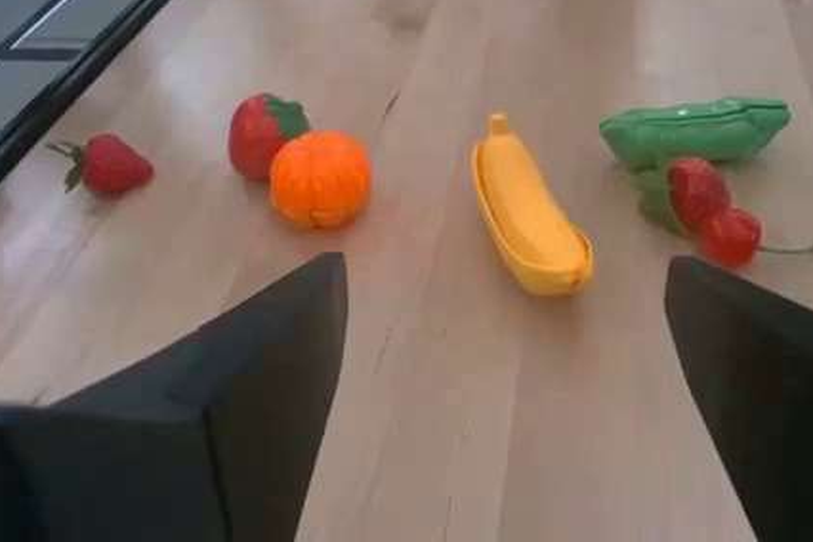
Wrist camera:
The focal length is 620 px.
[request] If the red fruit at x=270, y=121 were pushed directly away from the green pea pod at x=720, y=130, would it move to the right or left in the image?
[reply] left
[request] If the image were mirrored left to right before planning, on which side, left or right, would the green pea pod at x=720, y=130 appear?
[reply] left
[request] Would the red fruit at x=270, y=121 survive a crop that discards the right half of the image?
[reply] yes
